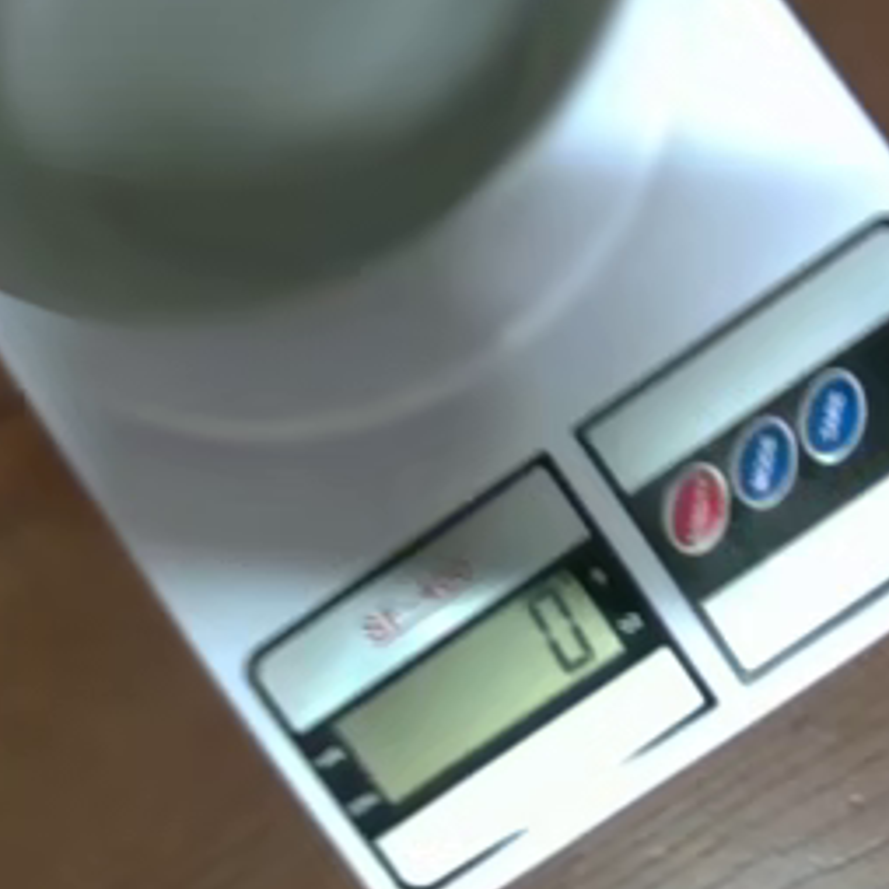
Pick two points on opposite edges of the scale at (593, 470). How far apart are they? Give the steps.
Physical size: about 15.0 cm
Opposite edges: (170, 614), (880, 140)
Size in pixels = sqrt((880 - 170)^2 + (614 - 140)^2) = 854 px
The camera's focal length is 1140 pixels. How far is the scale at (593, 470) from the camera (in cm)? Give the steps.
Depth = focal length * physical size / size in pixels = 1140 * 15.0 / 854 = 20.0 cm
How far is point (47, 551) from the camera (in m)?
0.23
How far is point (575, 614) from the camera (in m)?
0.20
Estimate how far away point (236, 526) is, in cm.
20.5
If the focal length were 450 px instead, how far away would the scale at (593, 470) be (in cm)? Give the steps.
Depth = focal length * physical size / size in pixels = 450 * 15.0 / 854 = 7.9 cm
